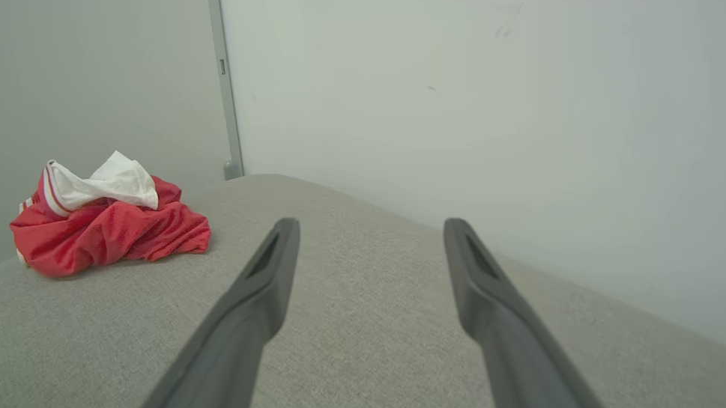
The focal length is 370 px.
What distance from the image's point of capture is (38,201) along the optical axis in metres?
0.414

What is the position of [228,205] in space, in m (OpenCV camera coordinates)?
(-0.201, 0.002, 0.548)

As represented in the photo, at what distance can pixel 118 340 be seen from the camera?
1.020 feet

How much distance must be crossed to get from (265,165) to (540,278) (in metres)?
0.771

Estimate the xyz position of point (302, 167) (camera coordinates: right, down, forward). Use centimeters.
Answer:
(-14.8, -9.0, 89.3)

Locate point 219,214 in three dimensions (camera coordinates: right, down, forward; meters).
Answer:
(-0.203, 0.014, 0.518)

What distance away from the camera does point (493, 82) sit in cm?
54.0

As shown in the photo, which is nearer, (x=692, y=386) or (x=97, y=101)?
(x=692, y=386)

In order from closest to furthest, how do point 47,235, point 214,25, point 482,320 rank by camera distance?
point 482,320 < point 47,235 < point 214,25

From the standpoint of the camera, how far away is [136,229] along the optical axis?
387 millimetres

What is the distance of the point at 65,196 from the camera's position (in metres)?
0.404

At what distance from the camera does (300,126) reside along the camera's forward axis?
851 millimetres

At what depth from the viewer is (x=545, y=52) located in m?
0.483

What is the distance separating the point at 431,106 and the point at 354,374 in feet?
1.535

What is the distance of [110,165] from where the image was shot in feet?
1.466

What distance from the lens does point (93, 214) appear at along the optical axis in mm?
415

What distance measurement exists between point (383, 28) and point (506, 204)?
0.365m

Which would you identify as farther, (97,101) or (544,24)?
(97,101)

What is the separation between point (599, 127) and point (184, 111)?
0.881 meters

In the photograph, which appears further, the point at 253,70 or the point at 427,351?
the point at 253,70

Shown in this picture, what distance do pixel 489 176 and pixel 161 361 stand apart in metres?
0.501

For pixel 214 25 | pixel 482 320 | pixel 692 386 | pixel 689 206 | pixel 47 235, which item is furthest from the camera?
pixel 214 25

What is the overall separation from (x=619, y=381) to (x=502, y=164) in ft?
1.165
